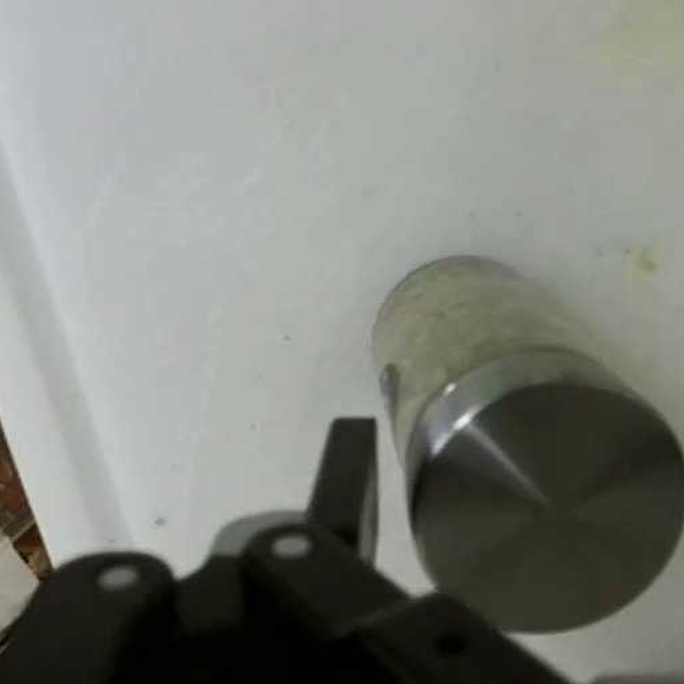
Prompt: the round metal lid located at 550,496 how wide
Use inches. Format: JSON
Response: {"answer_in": 1.8}

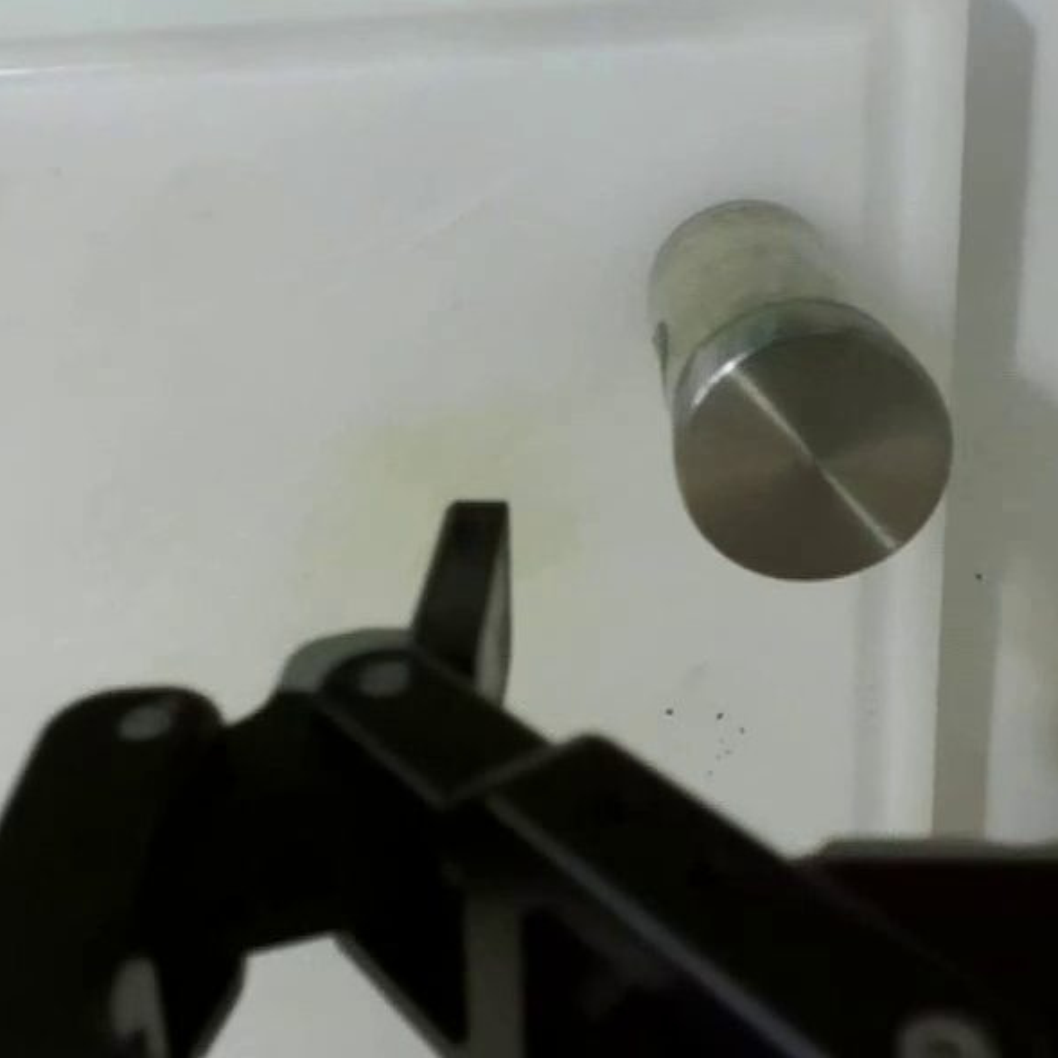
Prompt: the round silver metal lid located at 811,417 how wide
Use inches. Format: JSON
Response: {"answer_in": 1.7}

